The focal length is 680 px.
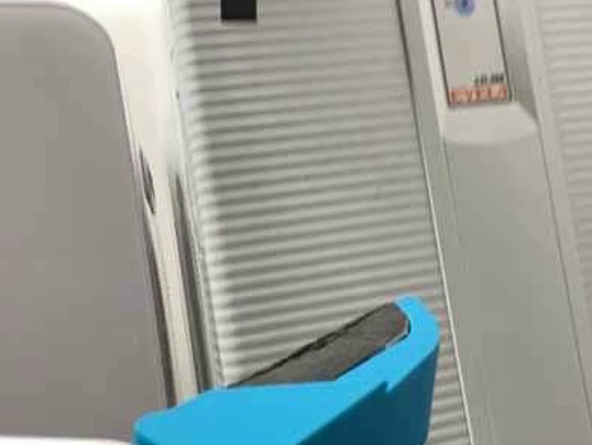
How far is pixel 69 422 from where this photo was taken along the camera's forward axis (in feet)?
1.220

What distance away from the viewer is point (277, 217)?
377mm

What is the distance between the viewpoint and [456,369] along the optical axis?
1.275ft

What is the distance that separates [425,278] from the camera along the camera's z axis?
38.6 cm
